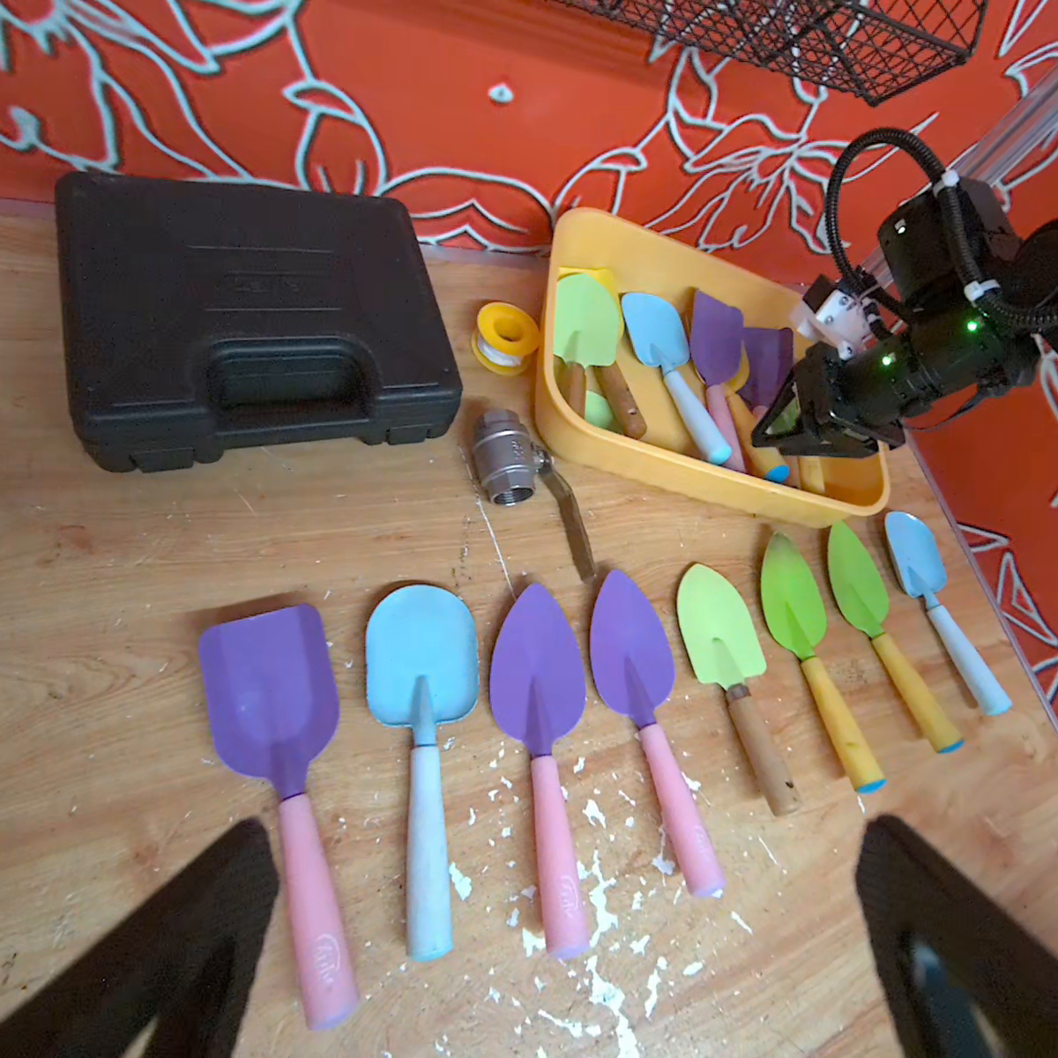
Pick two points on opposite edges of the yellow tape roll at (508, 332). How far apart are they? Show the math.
Physical size ~ 6.3 cm
Opposite edges: (489, 369), (520, 308)
Apparent size = sqrt((520 - 489)**2 + (369 - 308)**2) = 68 px
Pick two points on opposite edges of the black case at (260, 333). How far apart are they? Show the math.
Physical size ~ 18.7 cm
Opposite edges: (251, 186), (267, 443)
Apparent size = sqrt((267 - 251)**2 + (443 - 186)**2) = 257 px
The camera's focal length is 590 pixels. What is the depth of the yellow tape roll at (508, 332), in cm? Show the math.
Distance = focal length * physical size / apparent size = 590 * 6.3 / 68 = 54.7 cm
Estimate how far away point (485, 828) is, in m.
0.38
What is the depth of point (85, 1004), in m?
0.06
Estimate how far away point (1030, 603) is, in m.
0.70
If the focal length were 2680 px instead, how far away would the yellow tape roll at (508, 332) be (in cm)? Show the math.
Distance = focal length * physical size / apparent size = 2680 * 6.3 / 68 = 248.3 cm
